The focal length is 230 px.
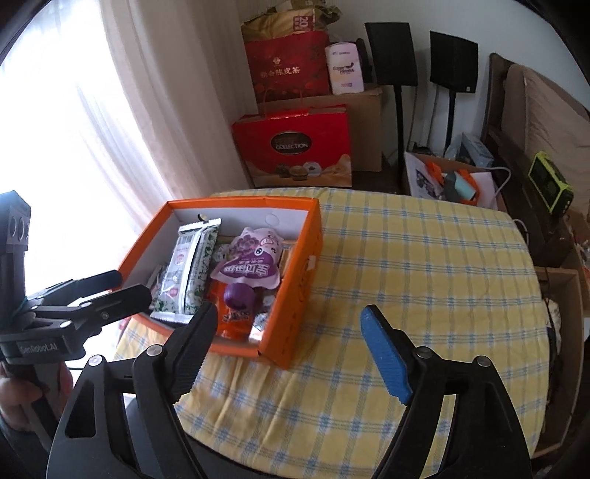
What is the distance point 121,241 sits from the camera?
1.352 ft

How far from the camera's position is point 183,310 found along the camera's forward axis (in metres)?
0.23

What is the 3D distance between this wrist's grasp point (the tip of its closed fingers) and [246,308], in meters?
0.10

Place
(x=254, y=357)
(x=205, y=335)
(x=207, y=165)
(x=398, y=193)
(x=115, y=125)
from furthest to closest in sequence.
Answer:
(x=398, y=193), (x=207, y=165), (x=115, y=125), (x=254, y=357), (x=205, y=335)

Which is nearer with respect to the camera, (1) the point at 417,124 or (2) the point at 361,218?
(2) the point at 361,218

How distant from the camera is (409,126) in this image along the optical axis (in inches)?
30.89

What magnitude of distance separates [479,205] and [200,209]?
73.5 centimetres

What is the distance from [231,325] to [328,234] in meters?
0.17

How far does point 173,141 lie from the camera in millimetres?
345

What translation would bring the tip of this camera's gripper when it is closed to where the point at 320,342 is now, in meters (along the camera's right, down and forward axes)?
(0.031, 0.063, 0.085)

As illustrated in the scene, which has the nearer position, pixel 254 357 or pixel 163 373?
pixel 163 373

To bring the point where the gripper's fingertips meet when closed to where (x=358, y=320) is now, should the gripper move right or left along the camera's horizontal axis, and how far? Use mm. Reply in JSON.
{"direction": "right", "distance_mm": 71}

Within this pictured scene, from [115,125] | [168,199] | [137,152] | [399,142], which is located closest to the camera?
[115,125]

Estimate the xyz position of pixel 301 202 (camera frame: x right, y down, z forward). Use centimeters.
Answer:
(1.4, -4.7, 25.2)

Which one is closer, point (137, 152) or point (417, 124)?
point (137, 152)

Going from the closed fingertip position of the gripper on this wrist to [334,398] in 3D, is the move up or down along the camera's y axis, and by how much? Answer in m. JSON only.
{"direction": "down", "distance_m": 0.106}

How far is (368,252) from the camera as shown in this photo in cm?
27.4

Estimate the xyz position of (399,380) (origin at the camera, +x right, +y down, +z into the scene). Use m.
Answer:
(0.039, 0.048, 0.062)

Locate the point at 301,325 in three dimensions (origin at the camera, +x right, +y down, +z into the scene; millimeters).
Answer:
(12, 84, 226)

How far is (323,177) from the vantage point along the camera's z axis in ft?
2.13

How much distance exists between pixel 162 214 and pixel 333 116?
1.457 feet

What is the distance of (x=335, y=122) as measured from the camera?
50.2 centimetres

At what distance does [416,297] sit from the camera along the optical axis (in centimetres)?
22.0

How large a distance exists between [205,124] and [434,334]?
544 mm

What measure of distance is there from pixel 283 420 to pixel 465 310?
0.22 metres

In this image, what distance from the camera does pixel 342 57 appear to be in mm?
458

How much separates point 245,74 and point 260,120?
17.3cm
